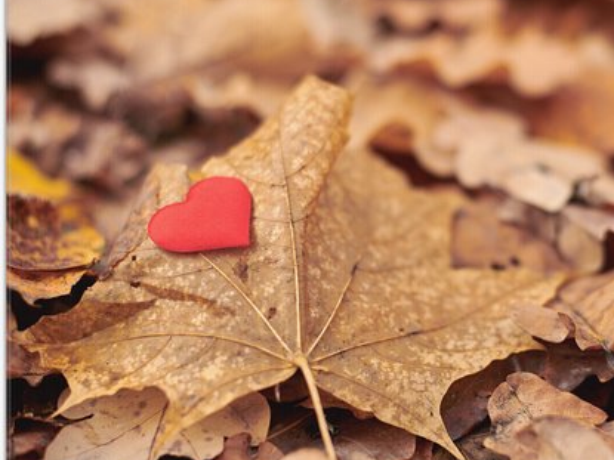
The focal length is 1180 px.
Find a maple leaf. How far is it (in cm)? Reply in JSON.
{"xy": [296, 292], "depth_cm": 32.3}
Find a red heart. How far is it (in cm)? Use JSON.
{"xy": [204, 218], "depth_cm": 32.8}
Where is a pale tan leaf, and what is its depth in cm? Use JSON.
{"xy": [136, 447], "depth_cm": 31.0}
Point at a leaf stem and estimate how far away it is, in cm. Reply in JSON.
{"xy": [317, 407], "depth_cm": 30.0}
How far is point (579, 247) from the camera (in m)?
0.386
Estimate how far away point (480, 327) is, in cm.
34.4
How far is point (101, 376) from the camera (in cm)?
31.1
